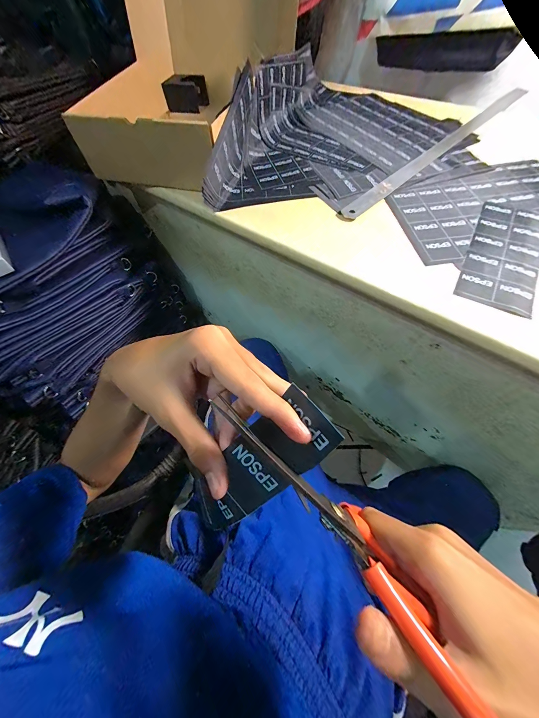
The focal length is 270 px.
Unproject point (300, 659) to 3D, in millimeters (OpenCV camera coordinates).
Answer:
(30, 303, 302)

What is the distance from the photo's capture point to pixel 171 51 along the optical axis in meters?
0.54

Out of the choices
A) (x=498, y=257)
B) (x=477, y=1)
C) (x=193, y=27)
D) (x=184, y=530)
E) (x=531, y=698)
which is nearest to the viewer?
(x=531, y=698)

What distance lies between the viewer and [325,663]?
312mm

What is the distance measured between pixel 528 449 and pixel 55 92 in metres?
1.23

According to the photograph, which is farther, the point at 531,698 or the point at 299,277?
the point at 299,277

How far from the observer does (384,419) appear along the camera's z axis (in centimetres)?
66.3

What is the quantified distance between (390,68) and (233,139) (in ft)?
1.70

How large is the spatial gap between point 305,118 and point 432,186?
32.6 centimetres

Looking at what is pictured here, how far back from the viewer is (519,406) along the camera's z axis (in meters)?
0.38

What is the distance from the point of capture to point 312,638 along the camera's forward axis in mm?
318

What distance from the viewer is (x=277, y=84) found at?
0.48m

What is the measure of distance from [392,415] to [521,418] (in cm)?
24.7

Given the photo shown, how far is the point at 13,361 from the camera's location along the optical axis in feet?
1.42

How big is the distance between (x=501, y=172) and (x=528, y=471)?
1.605ft

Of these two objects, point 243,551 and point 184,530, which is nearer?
point 243,551

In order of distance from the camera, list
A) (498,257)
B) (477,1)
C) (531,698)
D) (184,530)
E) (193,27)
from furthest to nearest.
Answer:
1. (193,27)
2. (477,1)
3. (184,530)
4. (498,257)
5. (531,698)

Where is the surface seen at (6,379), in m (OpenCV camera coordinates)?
(-0.446, 0.032, 0.437)

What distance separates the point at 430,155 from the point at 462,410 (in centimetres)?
44.0

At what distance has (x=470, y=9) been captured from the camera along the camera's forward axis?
469 millimetres

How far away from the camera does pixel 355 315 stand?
17.18 inches

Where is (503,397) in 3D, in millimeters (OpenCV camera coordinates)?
(309, 47, 384)

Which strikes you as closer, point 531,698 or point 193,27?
point 531,698
